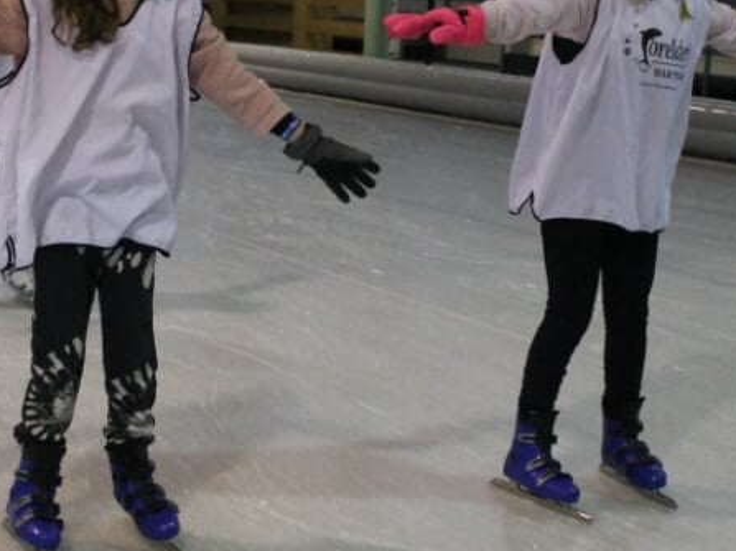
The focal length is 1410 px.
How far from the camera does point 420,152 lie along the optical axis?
8450 mm

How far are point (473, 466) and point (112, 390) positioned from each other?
877 mm

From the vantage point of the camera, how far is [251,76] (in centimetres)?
263

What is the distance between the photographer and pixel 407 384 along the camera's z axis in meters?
3.66

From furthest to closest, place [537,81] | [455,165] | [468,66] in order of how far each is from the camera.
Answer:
1. [468,66]
2. [455,165]
3. [537,81]

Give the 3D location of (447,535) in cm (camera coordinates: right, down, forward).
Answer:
(15, 49, 269)

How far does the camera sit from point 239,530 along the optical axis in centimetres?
267

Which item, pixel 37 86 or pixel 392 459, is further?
pixel 392 459

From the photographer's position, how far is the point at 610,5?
2.71 meters

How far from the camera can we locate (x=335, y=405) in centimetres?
345

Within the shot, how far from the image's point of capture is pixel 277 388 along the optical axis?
357 cm

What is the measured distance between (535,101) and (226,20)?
634 inches

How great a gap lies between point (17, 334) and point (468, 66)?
34.9 feet

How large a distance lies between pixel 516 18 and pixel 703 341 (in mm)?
1859

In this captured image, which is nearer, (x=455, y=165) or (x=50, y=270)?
(x=50, y=270)

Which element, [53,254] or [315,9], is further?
[315,9]

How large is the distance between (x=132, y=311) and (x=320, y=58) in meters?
9.48

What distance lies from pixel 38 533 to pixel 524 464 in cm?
98

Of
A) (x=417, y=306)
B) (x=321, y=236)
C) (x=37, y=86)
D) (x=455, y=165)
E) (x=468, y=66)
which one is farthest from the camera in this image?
(x=468, y=66)

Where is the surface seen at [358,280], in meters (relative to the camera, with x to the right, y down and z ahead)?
(-0.03, 0.02, 4.80)

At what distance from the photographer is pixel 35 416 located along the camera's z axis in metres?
2.53

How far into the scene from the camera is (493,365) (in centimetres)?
386

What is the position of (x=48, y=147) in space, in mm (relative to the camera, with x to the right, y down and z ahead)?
(-542, -218, 2375)
